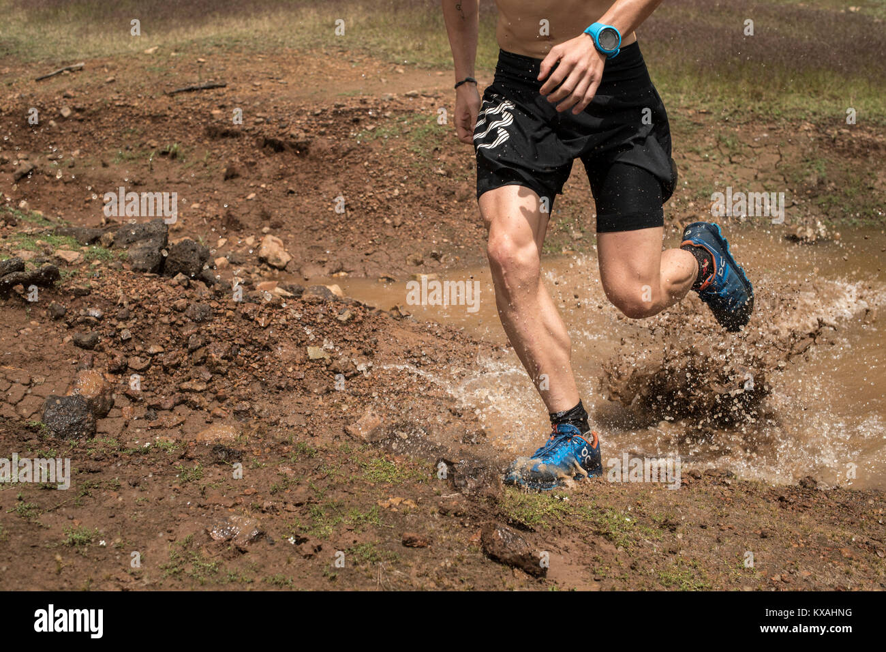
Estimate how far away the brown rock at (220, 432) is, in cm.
321.3
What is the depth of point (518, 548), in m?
2.328
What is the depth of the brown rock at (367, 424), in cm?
338.1
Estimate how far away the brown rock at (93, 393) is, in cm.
323.6
